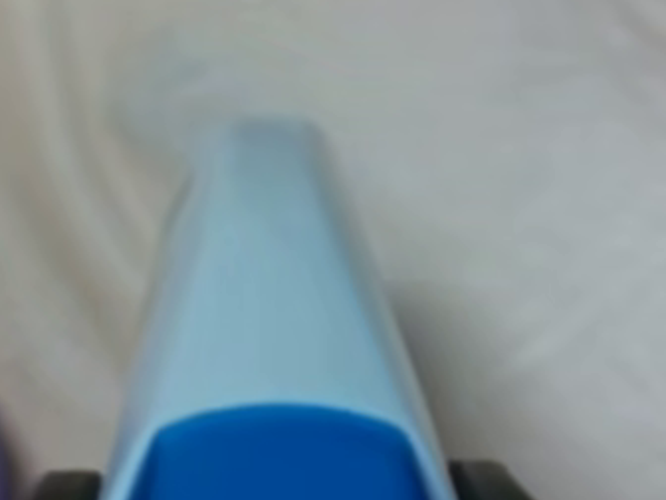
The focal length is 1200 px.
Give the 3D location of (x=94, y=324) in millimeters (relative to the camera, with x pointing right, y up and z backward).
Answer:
(-66, -21, -328)

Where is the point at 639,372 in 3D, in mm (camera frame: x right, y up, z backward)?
(82, -33, -336)

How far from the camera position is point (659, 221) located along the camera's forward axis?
0.330m

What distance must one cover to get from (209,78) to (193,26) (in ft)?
0.046

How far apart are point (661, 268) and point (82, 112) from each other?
0.525ft

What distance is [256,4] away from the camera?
31.7 centimetres

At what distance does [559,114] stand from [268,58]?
0.078 metres

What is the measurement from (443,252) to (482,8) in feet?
0.213

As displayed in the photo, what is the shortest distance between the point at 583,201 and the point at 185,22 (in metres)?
0.116

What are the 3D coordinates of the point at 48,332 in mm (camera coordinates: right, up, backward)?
(-78, -23, -328)

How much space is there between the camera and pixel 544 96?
324 mm

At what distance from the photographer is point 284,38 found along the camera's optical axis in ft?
1.047

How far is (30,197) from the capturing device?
1.059 ft

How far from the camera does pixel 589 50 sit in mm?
323

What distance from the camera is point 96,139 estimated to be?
0.321 m

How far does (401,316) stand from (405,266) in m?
0.014

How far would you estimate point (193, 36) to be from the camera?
31.8cm

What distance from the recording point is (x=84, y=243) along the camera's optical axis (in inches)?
12.79
